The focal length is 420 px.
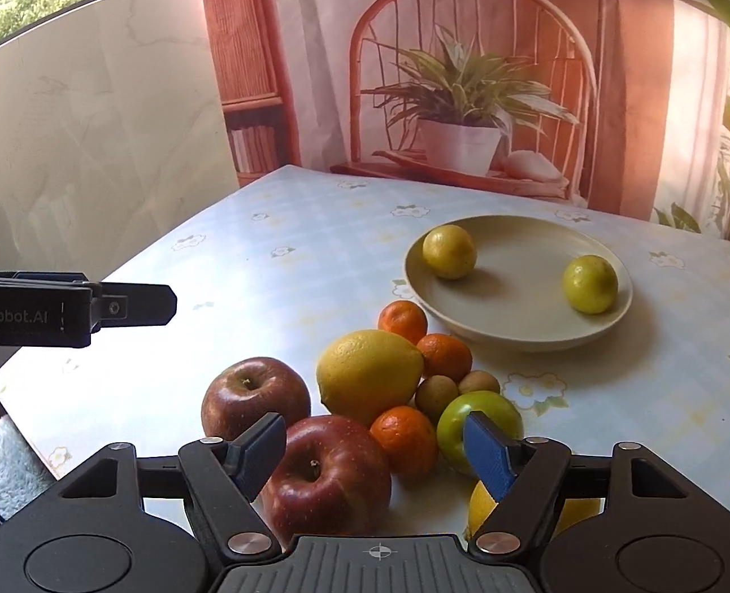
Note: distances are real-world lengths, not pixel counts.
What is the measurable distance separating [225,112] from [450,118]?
493mm

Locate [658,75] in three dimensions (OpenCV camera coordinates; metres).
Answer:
(0.406, -0.319, 0.424)

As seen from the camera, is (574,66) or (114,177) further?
(114,177)

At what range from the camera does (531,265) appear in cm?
36.9

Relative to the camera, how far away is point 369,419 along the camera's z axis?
22.5cm

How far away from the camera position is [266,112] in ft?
2.531

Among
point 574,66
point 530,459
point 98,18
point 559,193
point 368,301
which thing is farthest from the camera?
point 98,18

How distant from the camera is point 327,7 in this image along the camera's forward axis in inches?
23.24

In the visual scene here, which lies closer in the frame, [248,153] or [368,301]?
[368,301]

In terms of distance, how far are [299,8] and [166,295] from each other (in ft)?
2.181

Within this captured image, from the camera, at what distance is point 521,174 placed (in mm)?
611

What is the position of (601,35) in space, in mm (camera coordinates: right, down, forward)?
(320, -367, 431)

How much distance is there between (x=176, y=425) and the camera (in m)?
0.263

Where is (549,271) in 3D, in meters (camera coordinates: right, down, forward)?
(0.167, -0.024, 0.357)

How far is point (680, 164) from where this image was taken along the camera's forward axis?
1.566 ft

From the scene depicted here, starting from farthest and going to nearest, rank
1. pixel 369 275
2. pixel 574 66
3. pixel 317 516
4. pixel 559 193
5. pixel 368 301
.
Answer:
1. pixel 559 193
2. pixel 574 66
3. pixel 369 275
4. pixel 368 301
5. pixel 317 516

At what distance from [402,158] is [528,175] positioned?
0.222 m

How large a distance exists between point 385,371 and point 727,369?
274 mm

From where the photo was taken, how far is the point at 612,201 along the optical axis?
570 millimetres

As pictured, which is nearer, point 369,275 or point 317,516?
point 317,516

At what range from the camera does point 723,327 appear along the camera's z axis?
273 mm

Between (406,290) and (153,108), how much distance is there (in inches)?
35.76

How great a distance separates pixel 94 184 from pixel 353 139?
68.7 cm
